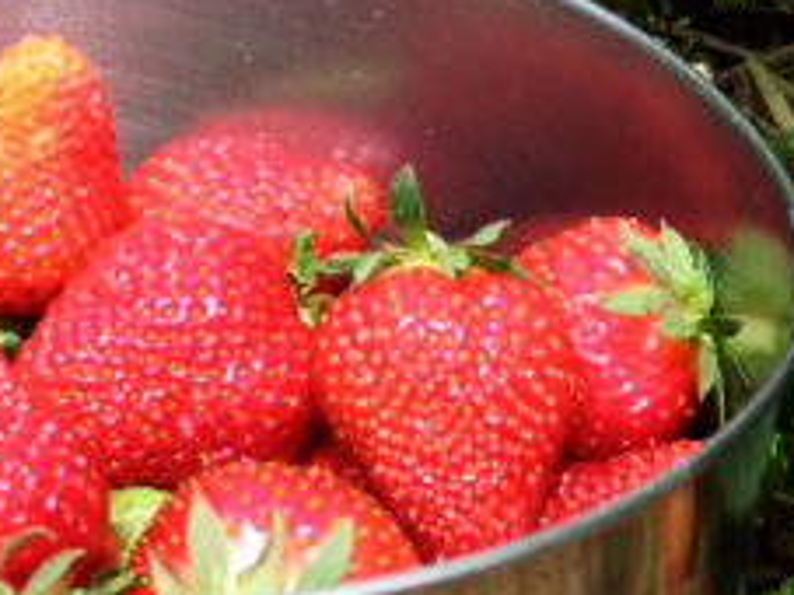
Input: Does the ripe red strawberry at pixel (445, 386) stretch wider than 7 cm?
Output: no
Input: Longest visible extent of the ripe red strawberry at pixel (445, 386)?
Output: 4.9 cm
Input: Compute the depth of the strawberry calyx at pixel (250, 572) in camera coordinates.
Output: 43.7 cm
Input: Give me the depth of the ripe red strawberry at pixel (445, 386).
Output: 47.3 cm
